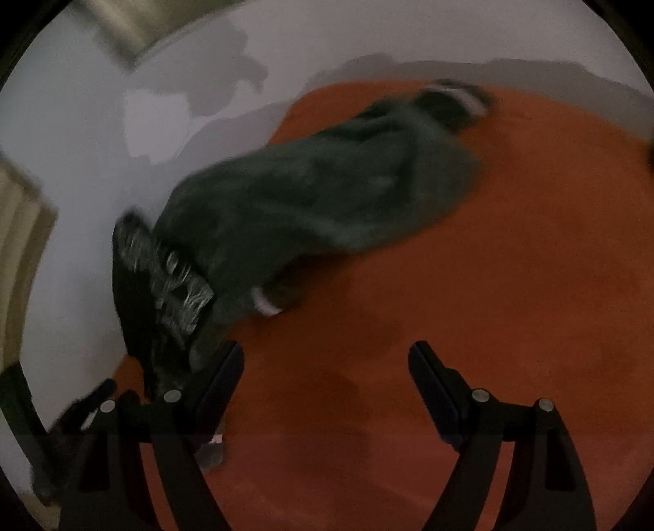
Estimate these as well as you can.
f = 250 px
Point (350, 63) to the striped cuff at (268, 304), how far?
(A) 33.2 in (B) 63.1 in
(A) 33.2 in
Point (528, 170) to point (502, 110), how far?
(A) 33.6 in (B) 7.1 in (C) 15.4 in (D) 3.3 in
(B) 7.1 in
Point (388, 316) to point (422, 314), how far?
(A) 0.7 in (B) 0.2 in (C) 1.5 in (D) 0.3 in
(C) 1.5 in
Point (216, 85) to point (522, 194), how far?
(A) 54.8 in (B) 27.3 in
(B) 27.3 in
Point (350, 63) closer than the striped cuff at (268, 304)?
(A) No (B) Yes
(A) No
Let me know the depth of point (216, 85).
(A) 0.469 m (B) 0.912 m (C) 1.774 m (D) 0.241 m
(A) 0.469 m
